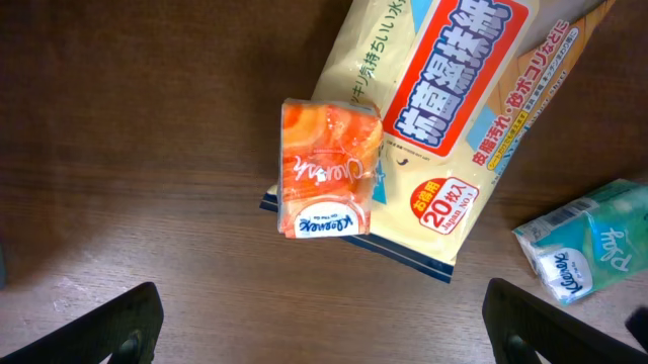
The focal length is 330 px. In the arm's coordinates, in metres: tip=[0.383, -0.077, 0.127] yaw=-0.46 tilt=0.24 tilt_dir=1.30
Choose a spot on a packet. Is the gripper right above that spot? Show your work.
Packet: at (583, 243)
Spot straight below the gripper: (331, 209)
Error right in the image ≈ 0.155 m
Error up in the image ≈ -0.025 m
Image right, in the arm's axes = (cos(yaw), sin(yaw)) = (cos(-0.46), sin(-0.46)) = (0.896, -0.444)
Image up, in the arm's axes = (-sin(yaw), cos(yaw)) = (0.444, 0.896)
Move = error right × image right + error up × image up = 0.155 × (0.896, -0.444) + (-0.025) × (0.444, 0.896) = (0.128, -0.091) m
New position = tip + move = (0.383, -0.077) + (0.128, -0.091) = (0.511, -0.168) m
Distance to move = √(0.128² + (-0.091)²) = 0.157 m
Lined up (within 0.02 m)? 0.157 ≥ 0.02, so no
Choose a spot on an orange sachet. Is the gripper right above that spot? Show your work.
Orange sachet: at (331, 132)
Spot straight below the gripper: (331, 209)
Error right in the image ≈ 0.001 m
Error up in the image ≈ 0.042 m
Image right, in the arm's axes = (cos(yaw), sin(yaw)) = (cos(-0.46), sin(-0.46)) = (0.896, -0.444)
Image up, in the arm's axes = (-sin(yaw), cos(yaw)) = (0.444, 0.896)
Move = error right × image right + error up × image up = 0.001 × (0.896, -0.444) + 0.042 × (0.444, 0.896) = (0.020, 0.037) m
New position = tip + move = (0.383, -0.077) + (0.020, 0.037) = (0.403, -0.040) m
Distance to move = √(0.020² + 0.037²) = 0.042 m
Lined up (within 0.02 m)? 0.042 ≥ 0.02, so no
